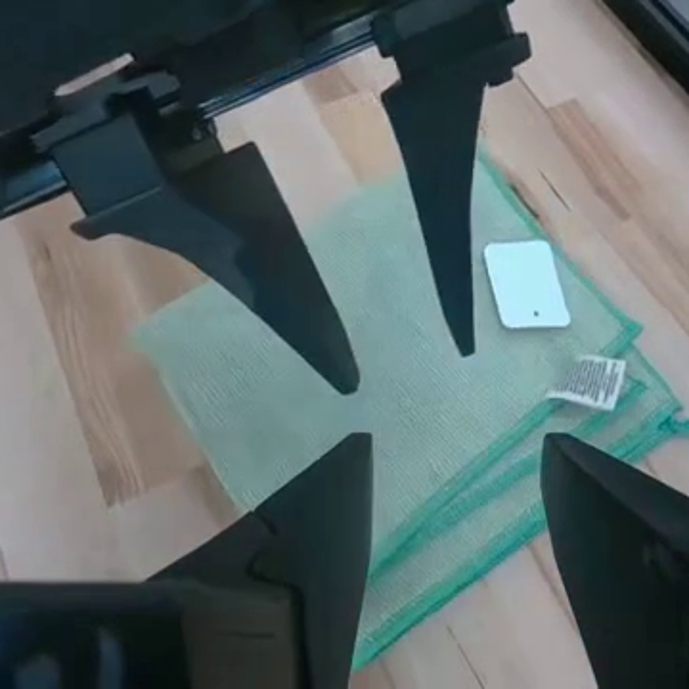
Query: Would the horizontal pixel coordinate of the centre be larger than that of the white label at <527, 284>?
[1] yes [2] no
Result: [2] no
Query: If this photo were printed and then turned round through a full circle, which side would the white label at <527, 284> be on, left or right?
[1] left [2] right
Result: [2] right
